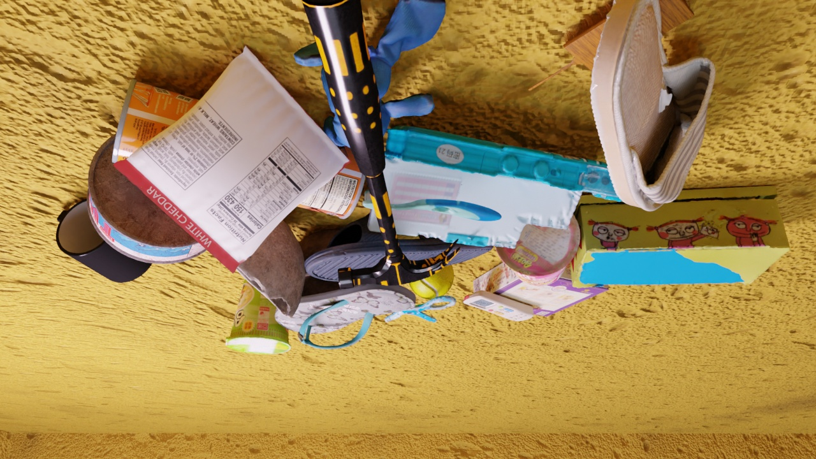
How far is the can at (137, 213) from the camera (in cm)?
56.2
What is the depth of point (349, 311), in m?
0.76
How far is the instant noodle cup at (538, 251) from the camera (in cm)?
72.0
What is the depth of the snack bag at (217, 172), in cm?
49.2
